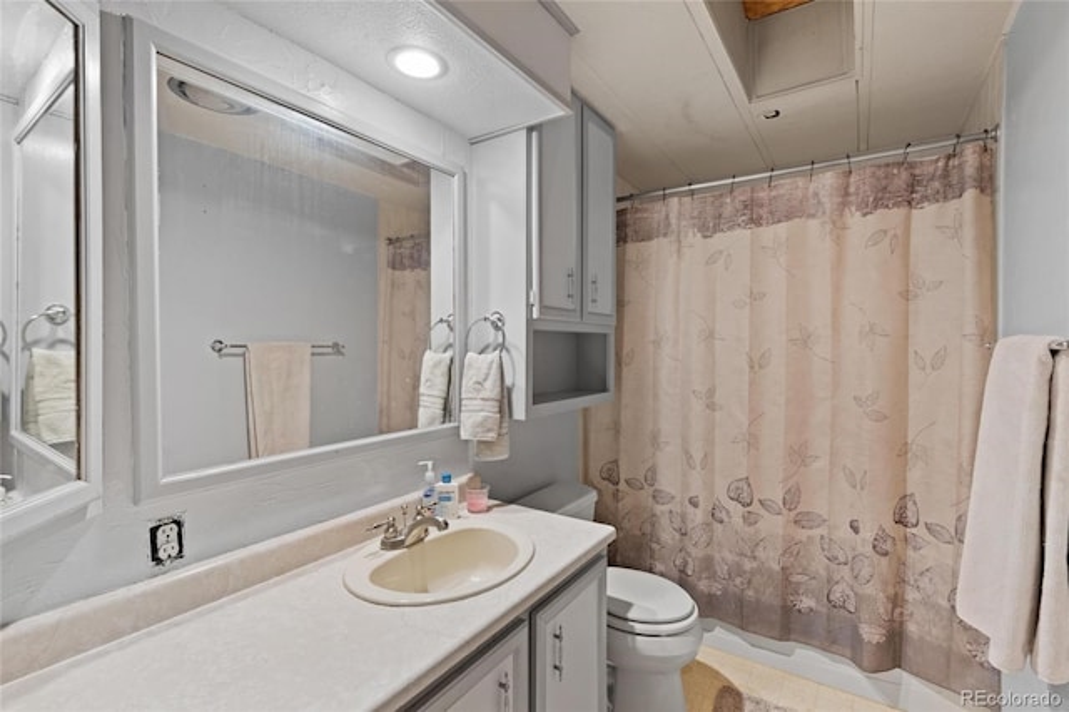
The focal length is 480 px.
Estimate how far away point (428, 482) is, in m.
1.423
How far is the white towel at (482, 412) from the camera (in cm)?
159.6
